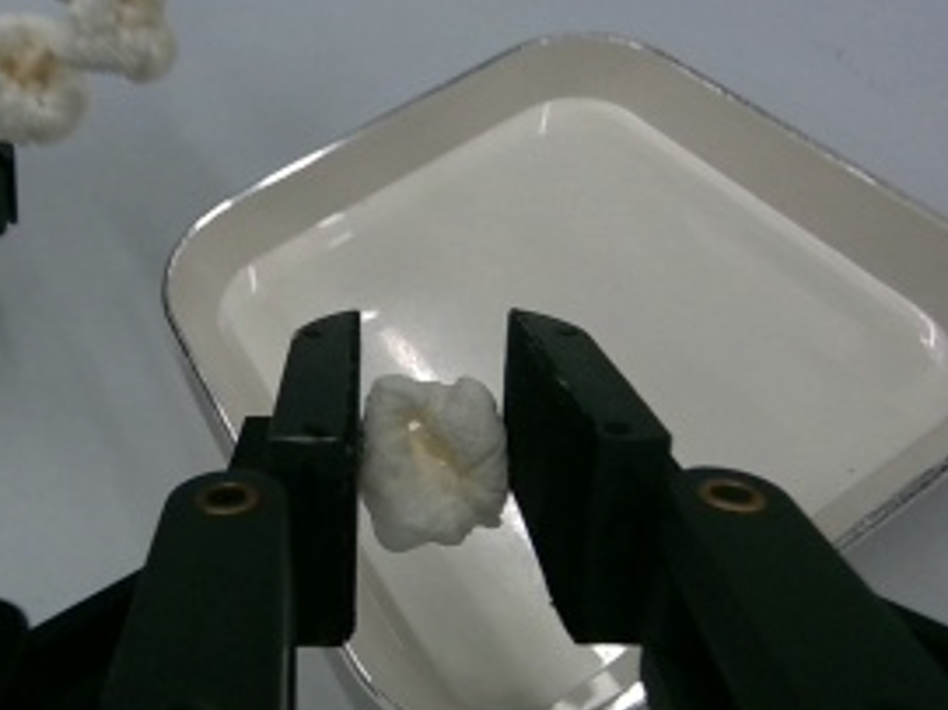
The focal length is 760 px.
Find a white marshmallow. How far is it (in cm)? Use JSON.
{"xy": [435, 473], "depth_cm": 8.4}
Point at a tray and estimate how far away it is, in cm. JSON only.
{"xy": [578, 190], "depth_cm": 20.6}
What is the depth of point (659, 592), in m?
0.068
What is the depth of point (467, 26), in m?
0.267
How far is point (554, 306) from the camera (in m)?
0.184
